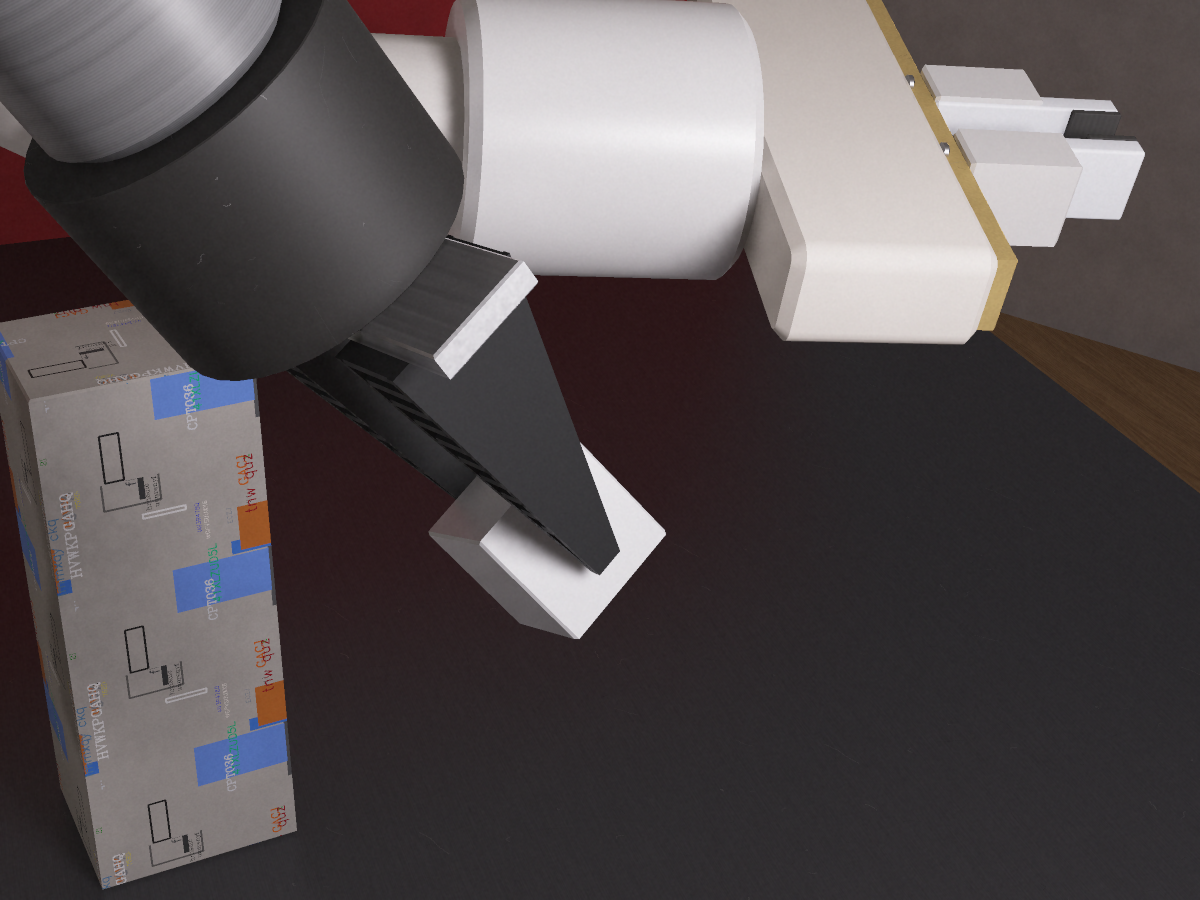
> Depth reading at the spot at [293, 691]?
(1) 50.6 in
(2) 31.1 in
2
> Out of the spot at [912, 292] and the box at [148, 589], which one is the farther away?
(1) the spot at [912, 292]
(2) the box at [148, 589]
2
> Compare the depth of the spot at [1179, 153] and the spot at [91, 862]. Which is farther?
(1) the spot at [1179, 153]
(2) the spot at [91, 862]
1
